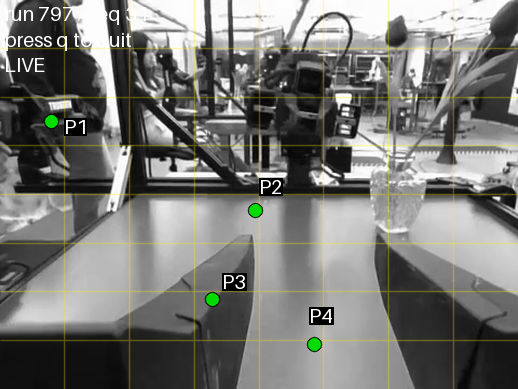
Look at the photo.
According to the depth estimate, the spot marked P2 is seventy-one centimetres from the camera.
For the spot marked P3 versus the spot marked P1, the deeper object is the spot marked P1.
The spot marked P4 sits thirty-five centimetres from the camera.
